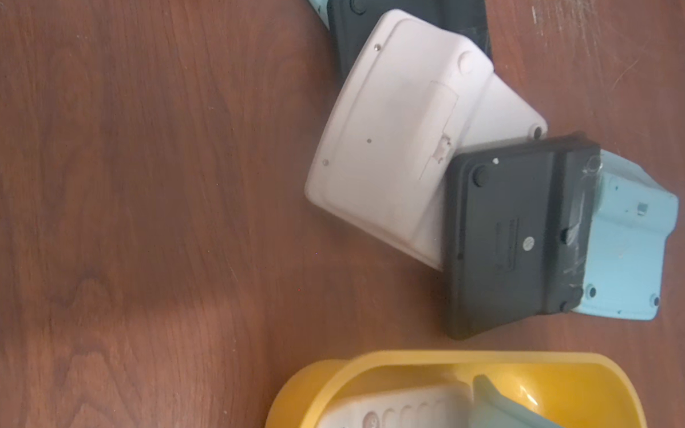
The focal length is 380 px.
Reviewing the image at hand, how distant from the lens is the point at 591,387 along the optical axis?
0.900ft

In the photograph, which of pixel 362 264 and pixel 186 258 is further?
pixel 362 264

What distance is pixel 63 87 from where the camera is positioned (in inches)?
7.14

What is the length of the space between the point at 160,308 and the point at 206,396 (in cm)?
4.9

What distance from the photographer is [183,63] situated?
217 millimetres

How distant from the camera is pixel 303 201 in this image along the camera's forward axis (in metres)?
0.240

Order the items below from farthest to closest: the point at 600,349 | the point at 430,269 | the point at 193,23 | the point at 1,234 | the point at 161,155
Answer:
the point at 600,349, the point at 430,269, the point at 193,23, the point at 161,155, the point at 1,234

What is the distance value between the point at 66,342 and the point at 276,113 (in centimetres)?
16.6

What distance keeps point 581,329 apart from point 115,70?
0.401m

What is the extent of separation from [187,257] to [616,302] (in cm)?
36.8

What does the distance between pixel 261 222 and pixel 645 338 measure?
1.296 feet

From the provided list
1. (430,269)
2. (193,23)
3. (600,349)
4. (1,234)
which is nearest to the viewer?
(1,234)

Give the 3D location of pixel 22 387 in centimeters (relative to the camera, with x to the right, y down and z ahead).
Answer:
(-14.3, 7.2, 14.8)

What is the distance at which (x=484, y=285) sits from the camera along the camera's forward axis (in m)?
0.259

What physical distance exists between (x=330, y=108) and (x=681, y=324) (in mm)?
431

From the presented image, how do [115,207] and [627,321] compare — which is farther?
[627,321]

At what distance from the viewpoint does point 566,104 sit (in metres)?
0.408

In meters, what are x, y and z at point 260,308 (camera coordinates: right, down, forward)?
(-0.048, 0.051, 0.213)

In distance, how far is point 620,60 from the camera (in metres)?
0.474

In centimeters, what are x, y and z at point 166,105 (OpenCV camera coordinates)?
(-9.9, -5.7, 20.7)

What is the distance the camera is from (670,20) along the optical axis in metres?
0.554

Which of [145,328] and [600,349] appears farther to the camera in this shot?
[600,349]

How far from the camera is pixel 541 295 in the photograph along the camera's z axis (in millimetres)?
282
